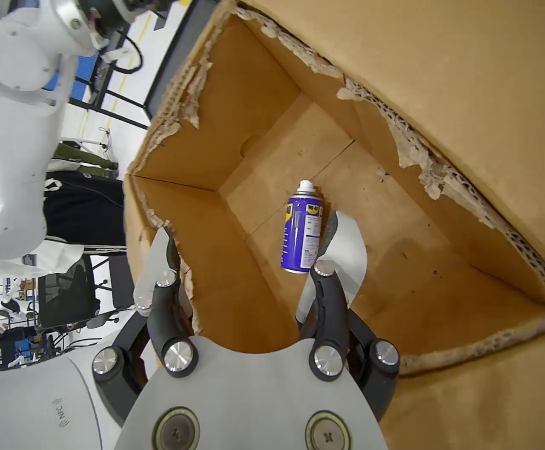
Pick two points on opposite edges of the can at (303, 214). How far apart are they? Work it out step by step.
True size ≈ 11.3 cm
Endpoints: (298, 273), (307, 180)
Apparent size = √((307 - 298)² + (273 - 180)²) = 93 px
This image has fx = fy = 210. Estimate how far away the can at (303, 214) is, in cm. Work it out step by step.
Distance from the camera = focal length · true size / apparent size = 210 · 11.3 / 93 = 25.5 cm
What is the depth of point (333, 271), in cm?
8.8
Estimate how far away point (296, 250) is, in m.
0.248
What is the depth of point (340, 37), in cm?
10.3
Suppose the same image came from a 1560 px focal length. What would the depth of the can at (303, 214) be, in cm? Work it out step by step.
Distance from the camera = focal length · true size / apparent size = 1560 · 11.3 / 93 = 189.5 cm
